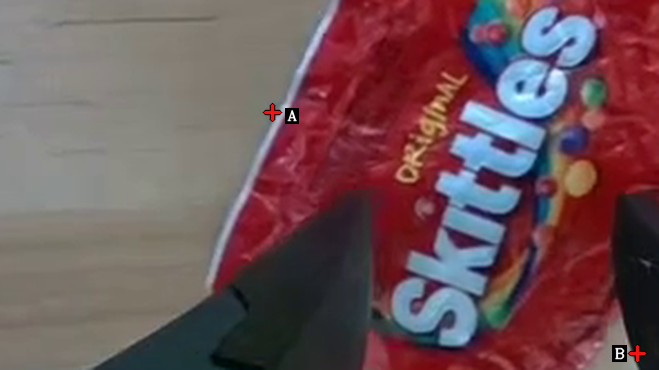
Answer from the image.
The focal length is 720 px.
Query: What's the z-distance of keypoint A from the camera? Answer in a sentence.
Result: Keypoint A lies at roughly 12.0 cm from the camera.
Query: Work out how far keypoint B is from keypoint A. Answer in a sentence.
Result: Taking depth into account, keypoint B and keypoint A are 6.6 cm apart.
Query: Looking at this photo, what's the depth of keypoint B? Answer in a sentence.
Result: The camera sees keypoint B at a depth of 9.5 cm.
